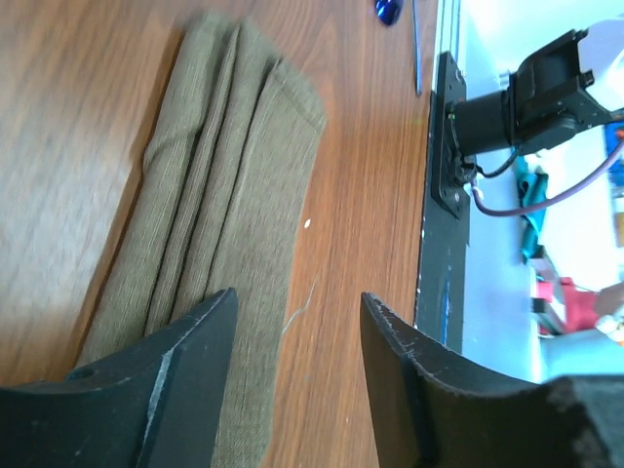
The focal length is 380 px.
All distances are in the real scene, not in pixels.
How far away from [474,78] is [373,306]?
554 millimetres

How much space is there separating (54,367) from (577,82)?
40.4 centimetres

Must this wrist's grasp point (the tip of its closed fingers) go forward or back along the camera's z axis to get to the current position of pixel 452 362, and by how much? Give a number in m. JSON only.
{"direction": "back", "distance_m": 0.067}

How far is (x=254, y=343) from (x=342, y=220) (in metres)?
0.124

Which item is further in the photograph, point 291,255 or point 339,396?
point 339,396

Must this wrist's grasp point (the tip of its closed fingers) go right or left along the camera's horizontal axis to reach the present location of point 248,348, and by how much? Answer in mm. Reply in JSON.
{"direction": "left", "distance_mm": 22}

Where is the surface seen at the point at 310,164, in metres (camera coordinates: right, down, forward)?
(-0.004, -0.040, 0.209)

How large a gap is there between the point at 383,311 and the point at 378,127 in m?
0.236

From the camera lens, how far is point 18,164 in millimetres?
121

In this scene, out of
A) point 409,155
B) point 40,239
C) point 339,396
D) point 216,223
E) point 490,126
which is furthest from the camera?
point 490,126

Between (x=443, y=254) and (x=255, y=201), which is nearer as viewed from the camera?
(x=255, y=201)

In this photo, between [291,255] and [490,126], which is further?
[490,126]

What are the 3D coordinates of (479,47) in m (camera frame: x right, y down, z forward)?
(0.260, -0.306, 0.607)

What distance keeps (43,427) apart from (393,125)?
339 mm

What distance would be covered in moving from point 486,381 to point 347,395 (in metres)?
0.202

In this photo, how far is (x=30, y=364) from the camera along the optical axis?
11.9 cm

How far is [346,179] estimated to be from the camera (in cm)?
27.5

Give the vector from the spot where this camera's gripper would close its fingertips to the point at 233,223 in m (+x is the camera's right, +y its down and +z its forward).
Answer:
(-0.027, -0.030, 0.011)

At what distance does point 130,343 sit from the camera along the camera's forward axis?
0.434 feet

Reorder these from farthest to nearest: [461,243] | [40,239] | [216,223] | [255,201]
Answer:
[461,243] → [255,201] → [216,223] → [40,239]

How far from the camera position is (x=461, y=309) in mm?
429

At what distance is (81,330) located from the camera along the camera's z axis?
0.132 metres

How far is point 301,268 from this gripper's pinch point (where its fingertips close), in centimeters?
7.9

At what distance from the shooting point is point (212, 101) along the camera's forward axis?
16.2 cm

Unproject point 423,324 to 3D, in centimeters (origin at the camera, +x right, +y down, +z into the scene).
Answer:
(9.8, 8.1, 35.3)

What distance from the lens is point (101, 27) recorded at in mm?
146

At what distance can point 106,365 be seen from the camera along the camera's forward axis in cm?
7.7
